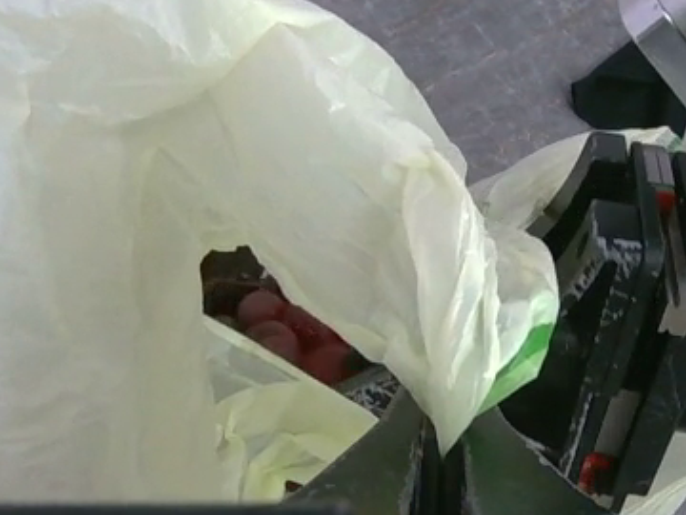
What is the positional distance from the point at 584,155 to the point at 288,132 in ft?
0.372

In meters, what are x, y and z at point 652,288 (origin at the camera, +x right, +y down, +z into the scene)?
(0.073, 0.007, 0.169)

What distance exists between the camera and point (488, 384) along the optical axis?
0.361 ft

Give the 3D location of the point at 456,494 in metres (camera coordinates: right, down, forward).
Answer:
(0.013, 0.026, 0.082)

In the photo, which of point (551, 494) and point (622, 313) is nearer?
point (551, 494)

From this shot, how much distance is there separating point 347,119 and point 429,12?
46.1 cm

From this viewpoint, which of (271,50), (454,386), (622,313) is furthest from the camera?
(622,313)

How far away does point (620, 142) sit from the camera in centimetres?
21.1

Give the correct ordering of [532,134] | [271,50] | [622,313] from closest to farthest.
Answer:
[271,50]
[622,313]
[532,134]

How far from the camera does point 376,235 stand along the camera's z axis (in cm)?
12.5

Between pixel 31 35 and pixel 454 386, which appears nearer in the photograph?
pixel 454 386

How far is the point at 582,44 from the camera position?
0.612 m

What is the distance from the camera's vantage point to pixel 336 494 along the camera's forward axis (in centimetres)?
8.3

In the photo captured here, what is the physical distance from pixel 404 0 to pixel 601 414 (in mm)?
428

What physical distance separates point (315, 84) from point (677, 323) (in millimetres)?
100

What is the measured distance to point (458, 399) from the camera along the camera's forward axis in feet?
0.354

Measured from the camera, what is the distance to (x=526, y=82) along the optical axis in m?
0.571

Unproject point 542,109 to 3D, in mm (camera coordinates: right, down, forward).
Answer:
(154, -115, 568)

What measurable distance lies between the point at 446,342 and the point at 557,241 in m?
0.125

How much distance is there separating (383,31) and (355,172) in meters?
0.433

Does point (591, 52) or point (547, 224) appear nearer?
point (547, 224)

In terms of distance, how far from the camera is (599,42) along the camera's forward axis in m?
0.622

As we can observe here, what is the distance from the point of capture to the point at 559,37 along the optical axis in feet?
1.983
